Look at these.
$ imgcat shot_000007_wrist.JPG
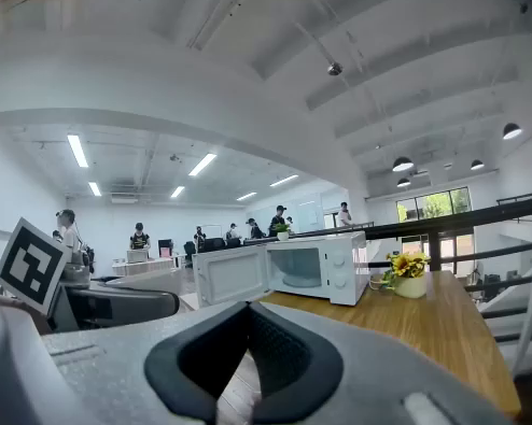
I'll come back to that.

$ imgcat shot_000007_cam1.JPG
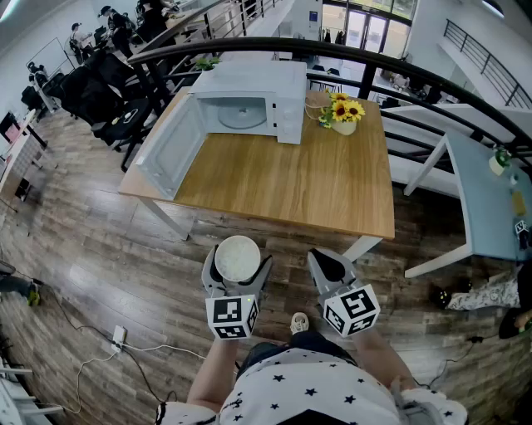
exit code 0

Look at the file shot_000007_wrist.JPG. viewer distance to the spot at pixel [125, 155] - 313 cm
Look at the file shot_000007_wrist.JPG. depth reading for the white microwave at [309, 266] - 92 cm
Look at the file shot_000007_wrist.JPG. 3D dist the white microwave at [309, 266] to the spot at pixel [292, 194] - 496 cm
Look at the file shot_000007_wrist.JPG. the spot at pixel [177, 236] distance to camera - 521 cm
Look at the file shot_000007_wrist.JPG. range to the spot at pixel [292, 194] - 573 cm
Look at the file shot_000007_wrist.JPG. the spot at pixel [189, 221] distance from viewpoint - 561 cm
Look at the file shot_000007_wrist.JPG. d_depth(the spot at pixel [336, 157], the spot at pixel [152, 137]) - 112 cm
